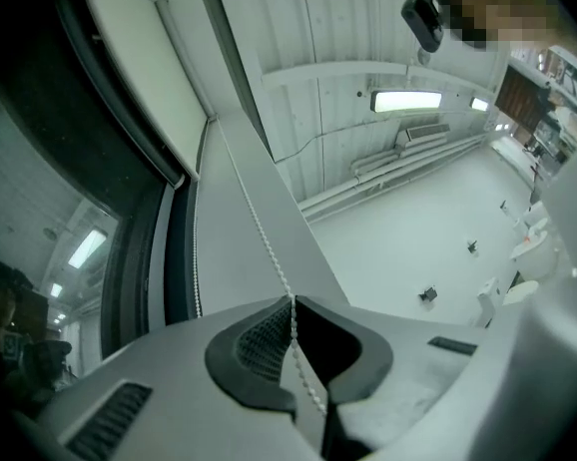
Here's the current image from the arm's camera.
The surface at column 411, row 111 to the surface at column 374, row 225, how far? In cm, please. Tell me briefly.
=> Just about 193 cm.
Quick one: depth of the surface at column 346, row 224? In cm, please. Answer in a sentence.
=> The depth is 211 cm.
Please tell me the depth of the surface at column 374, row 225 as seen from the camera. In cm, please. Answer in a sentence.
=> I'd estimate 198 cm.
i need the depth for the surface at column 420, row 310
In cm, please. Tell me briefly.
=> Roughly 133 cm.
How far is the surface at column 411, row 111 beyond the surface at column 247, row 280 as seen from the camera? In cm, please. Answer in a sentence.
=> The surface at column 411, row 111 is farther by 125 cm.
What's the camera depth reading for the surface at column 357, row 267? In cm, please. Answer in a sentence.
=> The depth is 182 cm.
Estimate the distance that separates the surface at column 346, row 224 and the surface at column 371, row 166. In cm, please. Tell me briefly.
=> Estimated: 99 cm.
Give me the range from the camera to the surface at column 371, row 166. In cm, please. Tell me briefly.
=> 201 cm from the camera.
